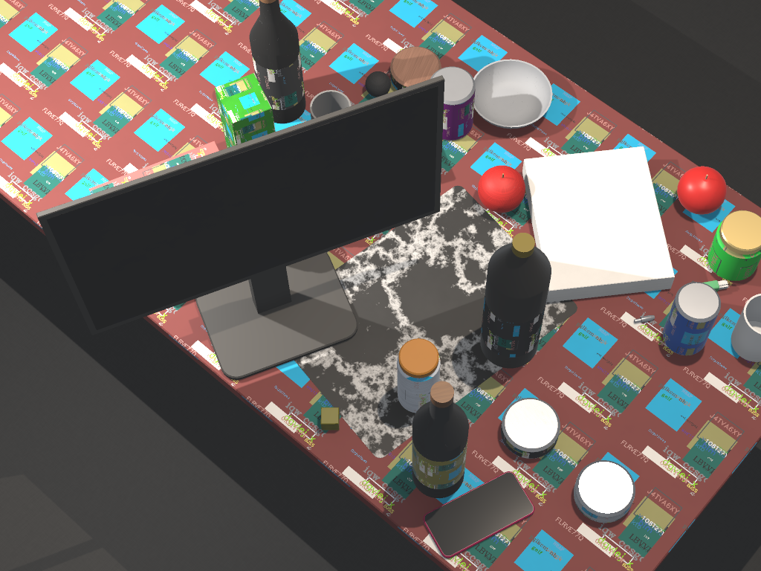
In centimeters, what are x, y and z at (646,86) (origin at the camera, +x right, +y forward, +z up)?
(61.5, 326.1, 45.9)

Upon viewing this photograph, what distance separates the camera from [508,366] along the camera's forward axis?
83.81 inches

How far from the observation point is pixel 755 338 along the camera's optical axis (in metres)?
2.069

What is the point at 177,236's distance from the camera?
1876 mm

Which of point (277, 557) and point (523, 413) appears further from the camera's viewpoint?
point (277, 557)

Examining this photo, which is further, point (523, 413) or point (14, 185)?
point (14, 185)

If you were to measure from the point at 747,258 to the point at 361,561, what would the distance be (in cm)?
103.9

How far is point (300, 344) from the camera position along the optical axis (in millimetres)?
2147

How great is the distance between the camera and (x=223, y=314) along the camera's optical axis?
2.174m

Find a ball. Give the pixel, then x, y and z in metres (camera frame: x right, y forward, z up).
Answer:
(377, 84), at (-0.004, 2.333, 0.332)

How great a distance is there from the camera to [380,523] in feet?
9.154

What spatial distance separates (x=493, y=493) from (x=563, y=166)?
548mm

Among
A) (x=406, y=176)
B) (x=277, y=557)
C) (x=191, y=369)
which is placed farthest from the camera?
(x=191, y=369)

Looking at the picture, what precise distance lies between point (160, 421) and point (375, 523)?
493 millimetres

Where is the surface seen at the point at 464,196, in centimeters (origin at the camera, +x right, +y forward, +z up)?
(13.6, 227.4, 14.3)

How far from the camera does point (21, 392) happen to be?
9.627ft

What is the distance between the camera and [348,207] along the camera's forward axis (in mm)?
1982

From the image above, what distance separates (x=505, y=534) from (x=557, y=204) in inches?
20.92
